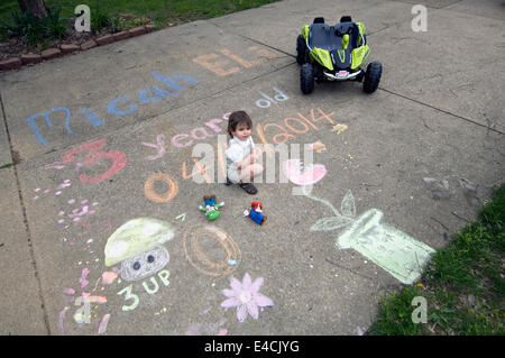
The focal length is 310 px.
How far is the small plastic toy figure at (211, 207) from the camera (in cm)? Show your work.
Edge pixels: (216, 196), (206, 218)
Physical span ≈ 20.4 cm
Span in pixels = √((216 - 206)² + (218 - 196)²) = 24 px
Depth = focal length · physical span / span in pixels = 310 · 20.4 / 24 = 263.5 cm
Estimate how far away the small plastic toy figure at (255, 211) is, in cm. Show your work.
Edge pixels: (244, 209), (265, 221)
Physical span ≈ 19.9 cm
Span in pixels = √((265 - 244)² + (221 - 209)²) = 24 px
Depth = focal length · physical span / span in pixels = 310 · 19.9 / 24 = 257.0 cm
